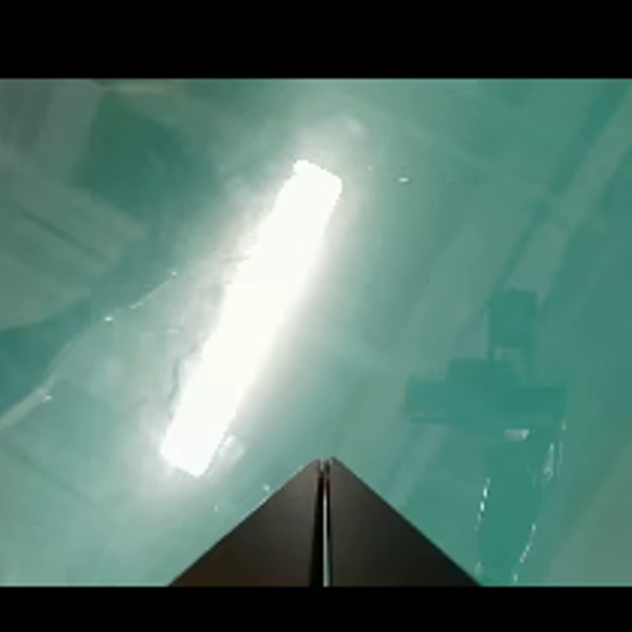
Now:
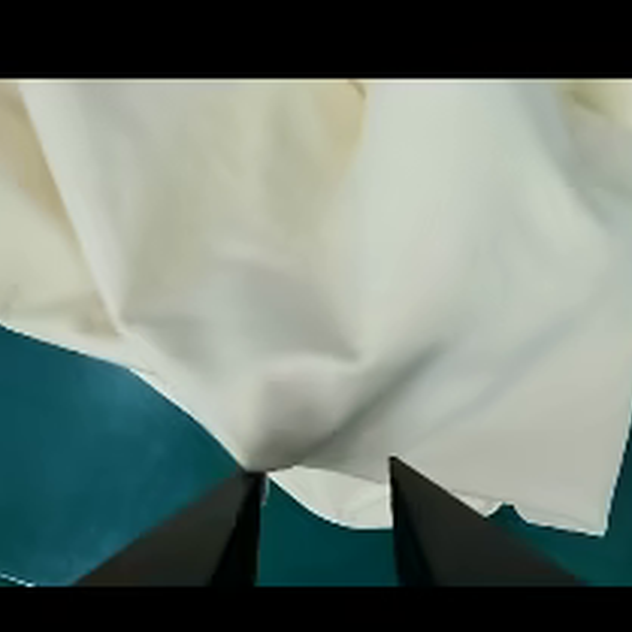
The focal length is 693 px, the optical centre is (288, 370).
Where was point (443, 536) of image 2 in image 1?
on the gripper
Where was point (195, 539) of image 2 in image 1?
on the gripper
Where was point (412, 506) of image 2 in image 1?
on the gripper
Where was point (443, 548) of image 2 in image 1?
on the gripper
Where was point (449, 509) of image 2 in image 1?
on the gripper
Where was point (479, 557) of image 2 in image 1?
on the gripper
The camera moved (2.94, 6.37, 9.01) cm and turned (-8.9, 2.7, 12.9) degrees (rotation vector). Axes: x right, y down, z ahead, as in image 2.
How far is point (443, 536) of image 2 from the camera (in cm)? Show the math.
Same point in image 1: it moves with the camera, so can't triangulate
Depth ≈ 12.1 cm
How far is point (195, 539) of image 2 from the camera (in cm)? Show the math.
Same point in image 1: it moves with the camera, so can't triangulate
Depth ≈ 12.1 cm
